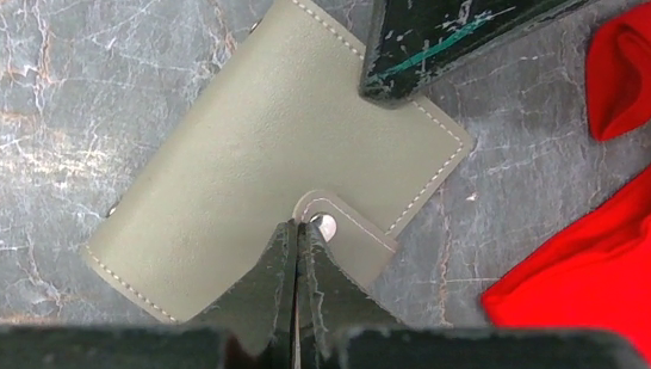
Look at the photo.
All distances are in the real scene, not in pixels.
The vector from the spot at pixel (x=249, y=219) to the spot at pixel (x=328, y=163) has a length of 2.9 cm.
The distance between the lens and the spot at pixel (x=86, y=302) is 16.8 cm.
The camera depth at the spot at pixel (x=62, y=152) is 15.9 cm.
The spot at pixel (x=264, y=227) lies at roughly 15.6 cm from the camera.
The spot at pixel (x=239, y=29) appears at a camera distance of 16.7 cm.
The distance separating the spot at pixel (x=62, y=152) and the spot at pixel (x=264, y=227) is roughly 6.9 cm.
